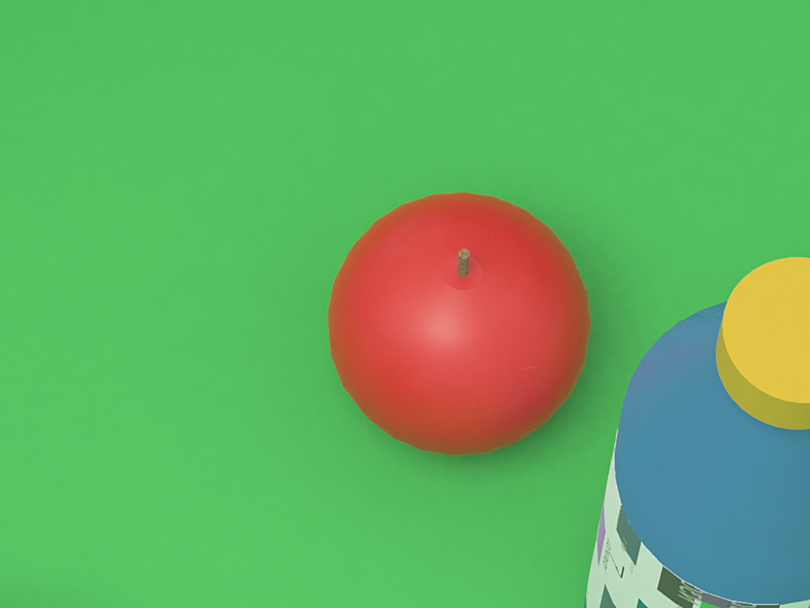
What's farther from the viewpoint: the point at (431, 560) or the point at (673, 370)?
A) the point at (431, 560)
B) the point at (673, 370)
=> A)
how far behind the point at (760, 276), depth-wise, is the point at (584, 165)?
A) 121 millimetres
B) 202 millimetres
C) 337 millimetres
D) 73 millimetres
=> B)
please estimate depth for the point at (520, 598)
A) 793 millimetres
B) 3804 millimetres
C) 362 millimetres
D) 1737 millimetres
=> A)
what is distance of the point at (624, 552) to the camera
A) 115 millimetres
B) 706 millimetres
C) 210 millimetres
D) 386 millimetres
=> B)
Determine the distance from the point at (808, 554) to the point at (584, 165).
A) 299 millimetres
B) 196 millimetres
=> B)
